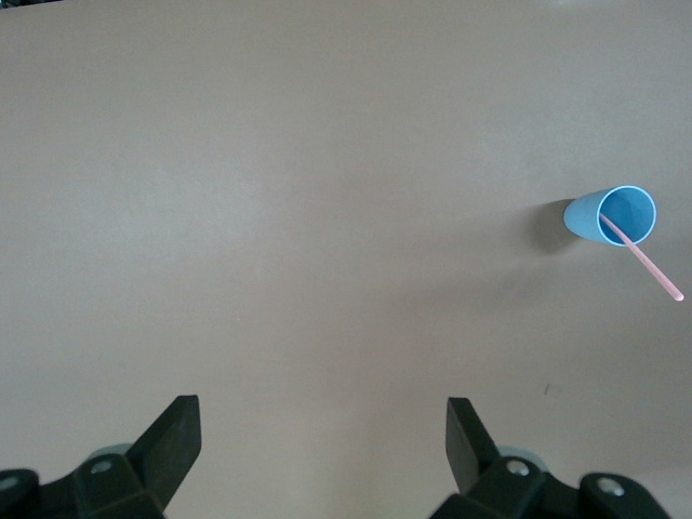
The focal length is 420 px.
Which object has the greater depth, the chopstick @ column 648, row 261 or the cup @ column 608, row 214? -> the cup
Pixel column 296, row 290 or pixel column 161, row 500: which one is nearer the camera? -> pixel column 161, row 500
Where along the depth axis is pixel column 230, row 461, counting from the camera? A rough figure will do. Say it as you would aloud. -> sixty-six centimetres
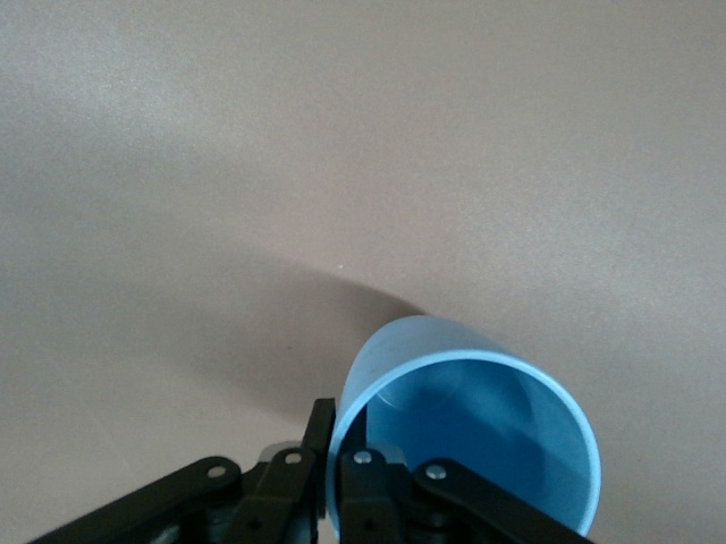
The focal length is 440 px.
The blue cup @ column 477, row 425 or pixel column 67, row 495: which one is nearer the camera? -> the blue cup @ column 477, row 425
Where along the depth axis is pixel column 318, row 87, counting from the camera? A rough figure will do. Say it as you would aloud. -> twenty centimetres
